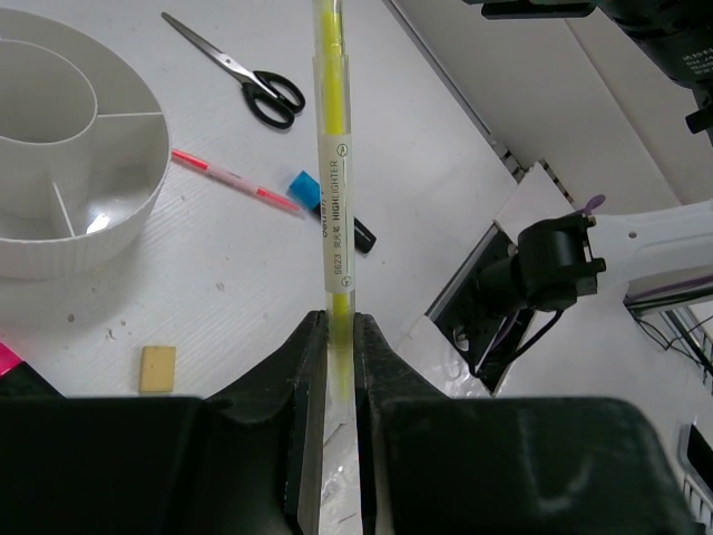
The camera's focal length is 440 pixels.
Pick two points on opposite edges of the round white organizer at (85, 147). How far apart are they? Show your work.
Actual span: about 14.8 cm
Opposite edges: (85, 35), (85, 270)
Apparent span = 270 - 35 = 235 px
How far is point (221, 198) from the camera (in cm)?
39.1
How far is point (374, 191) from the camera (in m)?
0.499
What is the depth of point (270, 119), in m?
0.438
